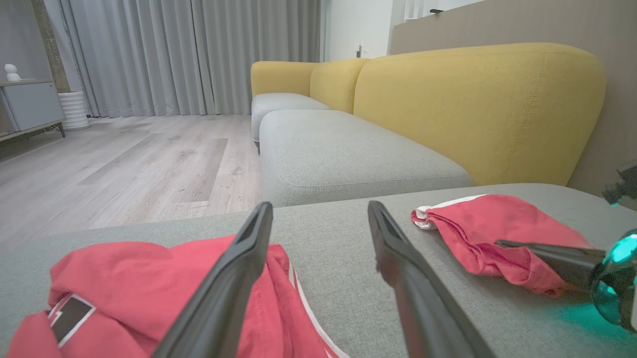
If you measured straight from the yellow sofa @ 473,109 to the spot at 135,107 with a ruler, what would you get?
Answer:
~3639 millimeters
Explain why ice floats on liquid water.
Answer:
Ice floats because water expands as it freezes, making ice less dense than liquid water.
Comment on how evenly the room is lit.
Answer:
The room is lit fairly evenly with soft, bright light and no harsh shadows.
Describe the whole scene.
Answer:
Dark gripper fingers reach over a grey upholstered surface with red fabric lying on it, and another dark gripper with a glowing teal light touches a second piece of red fabric on the right. Behind them is a sofa with grey seats and a yellow backrest. The room has a pale wood-look floor, long grey curtains and a low cabinet at the left.
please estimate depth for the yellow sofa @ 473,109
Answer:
~711 millimeters
